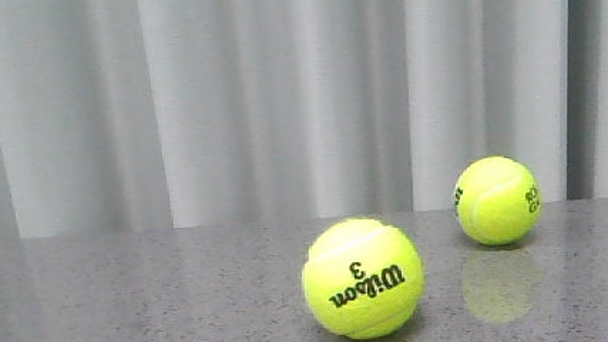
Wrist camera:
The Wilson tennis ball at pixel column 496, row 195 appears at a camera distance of 52.0 centimeters.
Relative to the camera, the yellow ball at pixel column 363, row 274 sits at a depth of 36.9 centimeters.
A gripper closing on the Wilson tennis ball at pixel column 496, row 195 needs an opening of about 6.5 centimeters.
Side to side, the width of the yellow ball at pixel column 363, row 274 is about 6.3 centimeters.
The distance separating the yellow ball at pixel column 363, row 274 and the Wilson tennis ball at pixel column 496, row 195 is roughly 18.4 centimeters.
